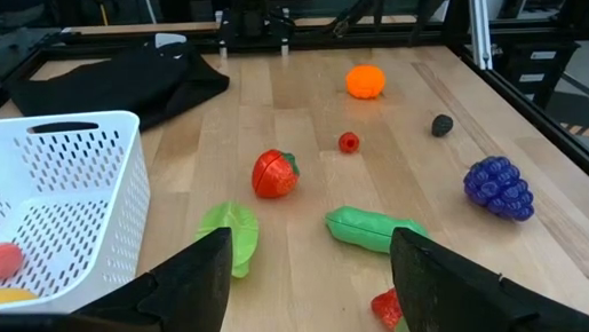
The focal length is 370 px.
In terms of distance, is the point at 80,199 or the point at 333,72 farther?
the point at 333,72

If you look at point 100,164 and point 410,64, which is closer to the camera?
point 100,164

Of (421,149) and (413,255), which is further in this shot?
(421,149)

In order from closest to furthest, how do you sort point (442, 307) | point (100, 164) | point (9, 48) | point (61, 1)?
1. point (442, 307)
2. point (100, 164)
3. point (61, 1)
4. point (9, 48)

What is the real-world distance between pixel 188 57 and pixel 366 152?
322 millimetres

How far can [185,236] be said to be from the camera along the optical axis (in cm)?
32.5

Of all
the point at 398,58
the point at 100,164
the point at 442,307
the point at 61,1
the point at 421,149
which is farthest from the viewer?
the point at 61,1

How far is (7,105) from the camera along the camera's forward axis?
0.502m

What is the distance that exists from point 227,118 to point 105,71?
0.710ft

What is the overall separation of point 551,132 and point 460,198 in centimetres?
19.6

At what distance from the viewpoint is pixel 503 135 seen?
465 mm

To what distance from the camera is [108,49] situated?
636 millimetres

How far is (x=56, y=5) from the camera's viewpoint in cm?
243.2

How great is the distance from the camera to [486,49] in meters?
0.622

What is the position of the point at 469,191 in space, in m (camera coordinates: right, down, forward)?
(0.164, 0.024, 0.353)

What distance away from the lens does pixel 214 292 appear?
82 millimetres

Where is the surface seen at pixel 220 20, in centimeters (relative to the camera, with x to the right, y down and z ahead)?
(-14.5, -28.3, 72.2)

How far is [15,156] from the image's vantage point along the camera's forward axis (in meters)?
0.329

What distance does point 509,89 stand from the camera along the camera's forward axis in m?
0.559

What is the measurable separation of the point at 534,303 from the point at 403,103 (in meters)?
0.486

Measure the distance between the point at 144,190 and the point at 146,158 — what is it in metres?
0.093

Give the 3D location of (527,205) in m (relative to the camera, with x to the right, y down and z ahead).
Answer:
(0.204, 0.035, 0.329)
